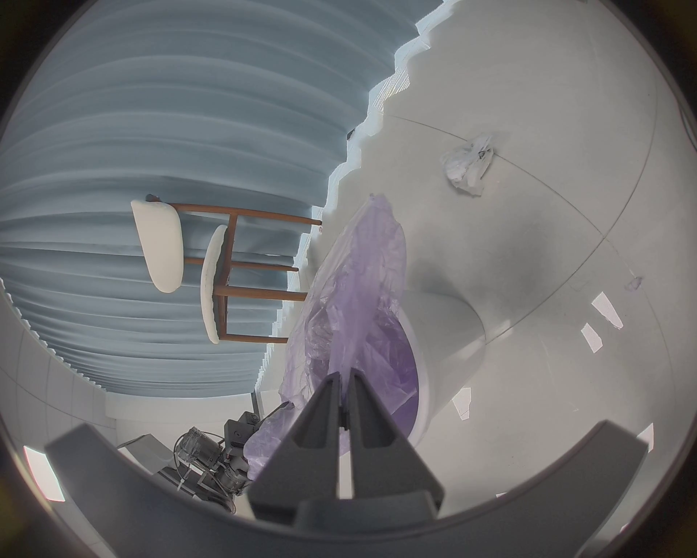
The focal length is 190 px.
- Depth comparison between point (175, 302) and point (497, 196): which is farther?
- point (175, 302)
- Estimate how far from the lens point (219, 380) is.
- about 190.9 cm
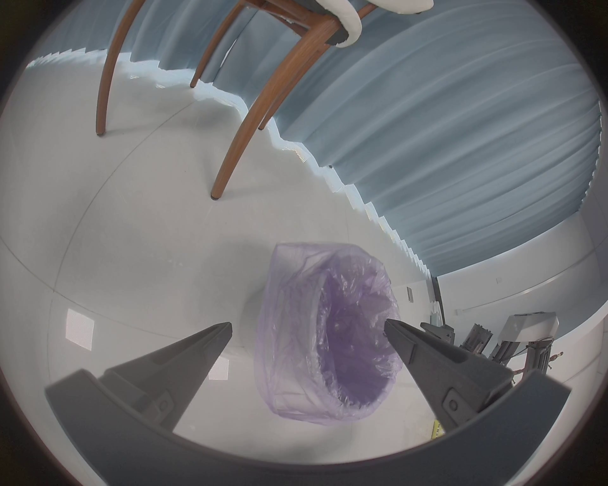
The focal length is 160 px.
- Depth comparison between point (245, 235) and point (254, 150): which is farther?
- point (254, 150)
- Estimate how far from the lens point (426, 283) is.
- about 171.8 cm
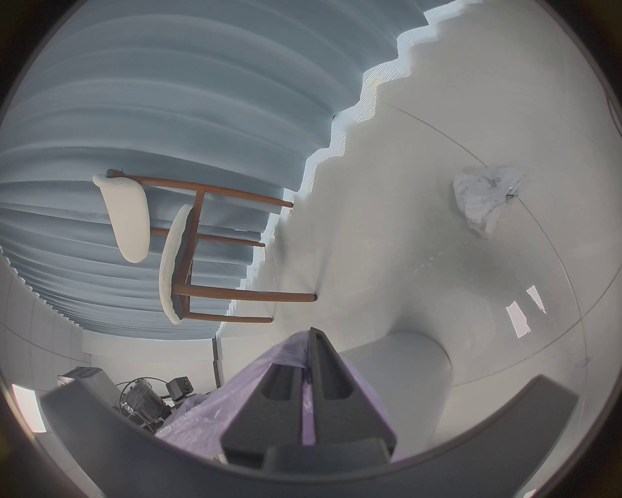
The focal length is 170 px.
- Depth comparison between point (434, 173) and point (305, 190): which is farther?
- point (305, 190)
- Estimate how far from the lens point (272, 150) is.
- about 55.9 cm
